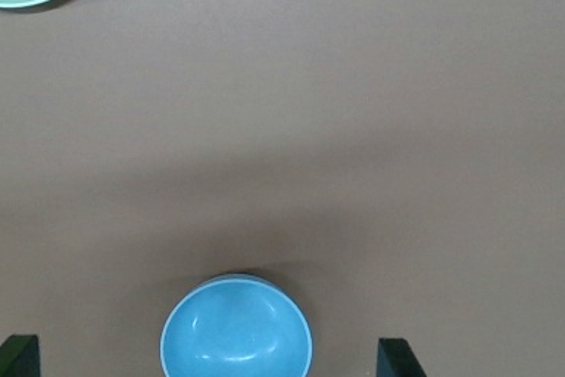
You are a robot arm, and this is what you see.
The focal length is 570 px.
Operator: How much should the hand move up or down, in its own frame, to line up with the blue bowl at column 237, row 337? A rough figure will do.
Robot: Down 16 centimeters.
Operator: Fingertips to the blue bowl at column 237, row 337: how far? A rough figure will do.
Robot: ~40 centimeters.
